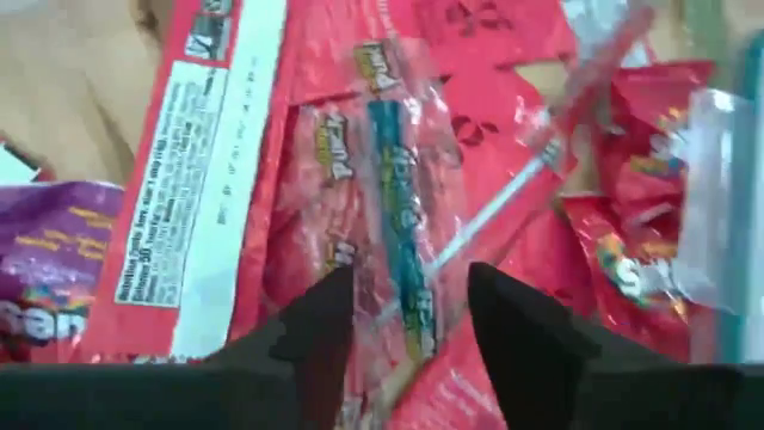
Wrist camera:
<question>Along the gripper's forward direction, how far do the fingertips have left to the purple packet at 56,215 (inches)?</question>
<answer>Close to 0.5 inches.</answer>
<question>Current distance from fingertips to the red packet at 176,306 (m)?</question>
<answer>0.071 metres away.</answer>
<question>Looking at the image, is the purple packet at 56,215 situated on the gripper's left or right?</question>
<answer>For the purple packet at 56,215, it's left.</answer>
